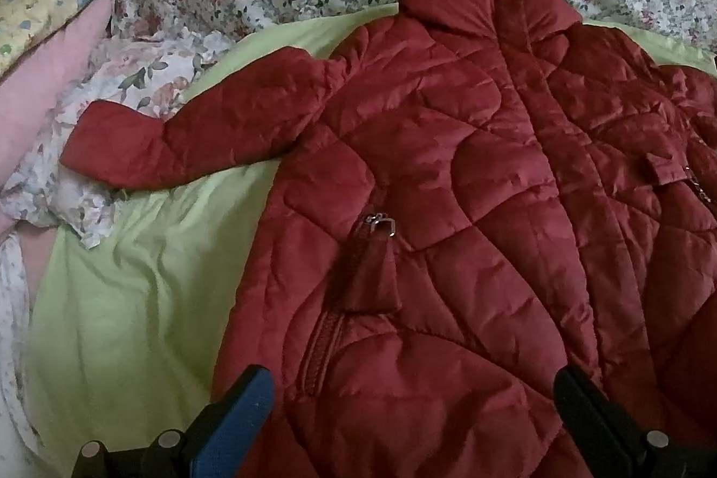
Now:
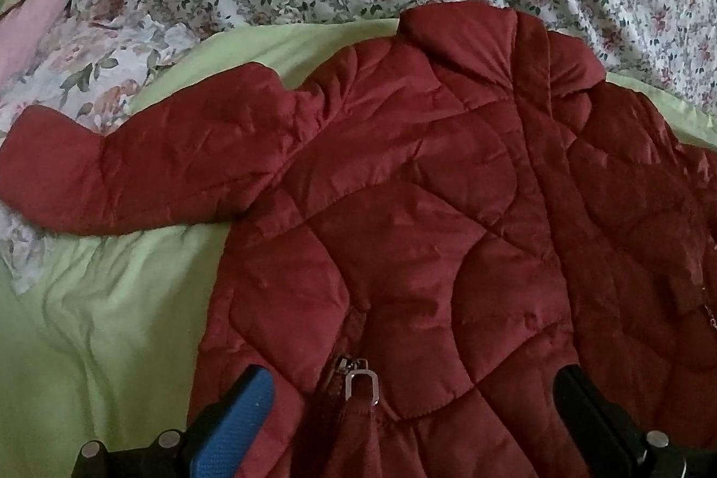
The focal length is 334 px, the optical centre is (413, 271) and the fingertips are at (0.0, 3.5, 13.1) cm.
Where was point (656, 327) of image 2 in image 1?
[639, 194]
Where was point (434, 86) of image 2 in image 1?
[430, 44]
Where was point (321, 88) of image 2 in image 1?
[343, 56]
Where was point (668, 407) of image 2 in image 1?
[661, 258]
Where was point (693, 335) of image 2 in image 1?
[680, 204]
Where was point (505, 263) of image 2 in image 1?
[492, 146]
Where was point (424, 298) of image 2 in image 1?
[428, 170]
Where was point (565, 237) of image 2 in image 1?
[545, 132]
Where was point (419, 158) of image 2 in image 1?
[420, 89]
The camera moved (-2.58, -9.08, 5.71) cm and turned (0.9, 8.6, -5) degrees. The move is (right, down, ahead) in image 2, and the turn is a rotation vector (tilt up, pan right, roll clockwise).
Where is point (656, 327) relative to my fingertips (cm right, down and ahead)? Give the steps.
Same point in image 1: (639, 194)
Lens distortion: too large to triangulate
Depth by eye ~ 20.4 cm
Right of the camera ~ 18.6 cm
Down from the camera ~ 4.3 cm
Offset = (right, down, depth) - fingertips = (18.6, 4.3, 20.4) - (0.0, 3.5, 13.1) = (18.6, 0.8, 7.3) cm
Between the fingers? no
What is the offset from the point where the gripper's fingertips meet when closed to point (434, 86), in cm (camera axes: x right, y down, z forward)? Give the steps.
Same point in image 1: (430, 44)
Lens distortion: too large to triangulate
Depth by eye ~ 28.3 cm
Right of the camera ~ 2.0 cm
Down from the camera ~ -17.6 cm
Offset = (right, down, depth) - fingertips = (2.0, -17.6, 28.3) - (0.0, 3.5, 13.1) = (2.0, -21.1, 15.2) cm
Between the fingers? no
